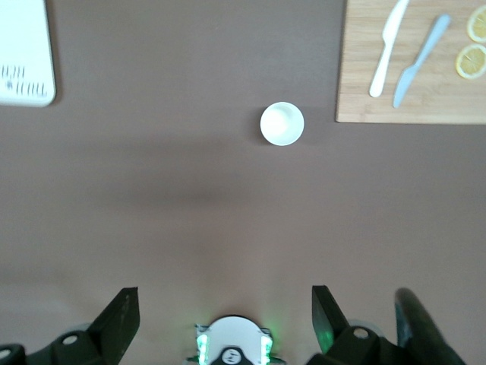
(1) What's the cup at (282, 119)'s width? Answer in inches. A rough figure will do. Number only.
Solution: 3
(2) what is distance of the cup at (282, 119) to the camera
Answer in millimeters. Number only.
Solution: 581
